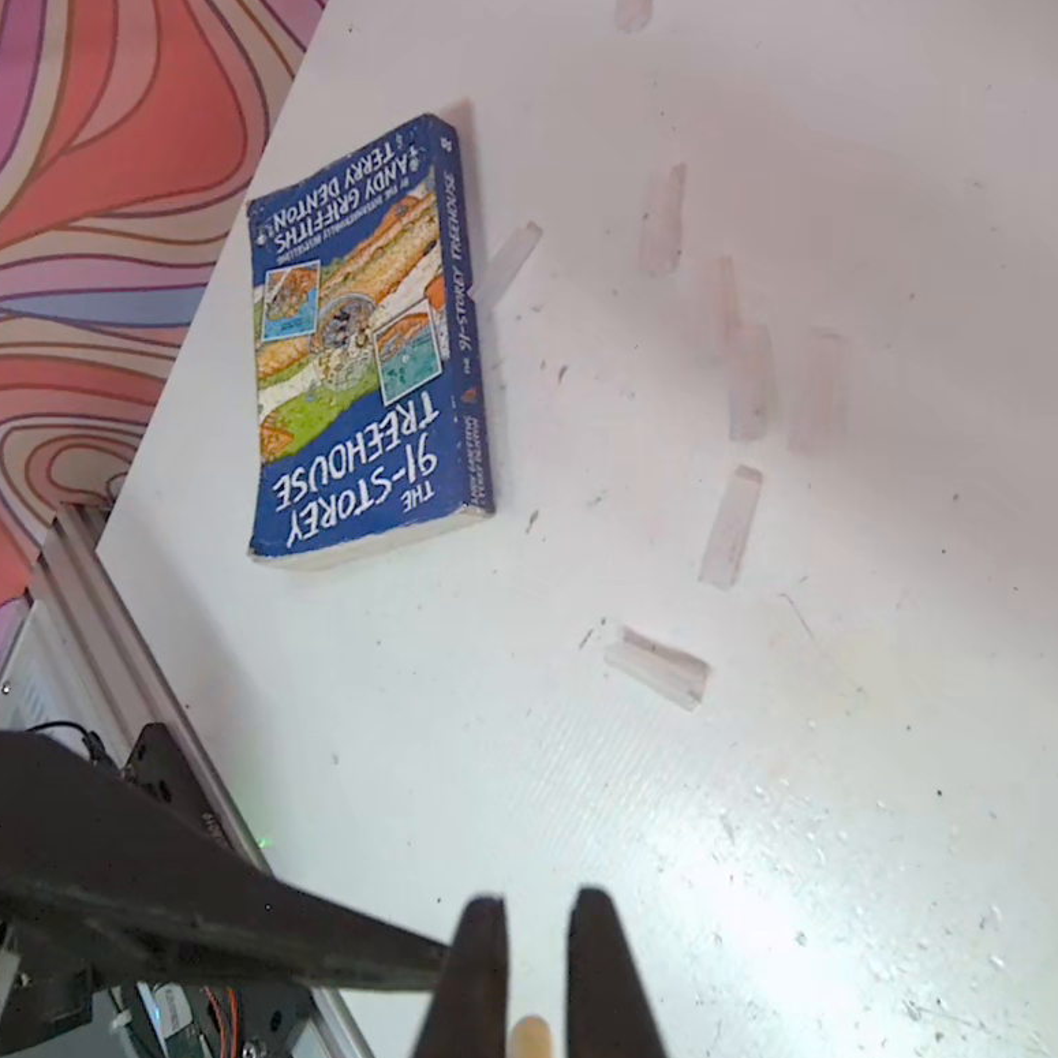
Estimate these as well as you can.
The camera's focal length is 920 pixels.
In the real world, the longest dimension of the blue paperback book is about 201 mm.
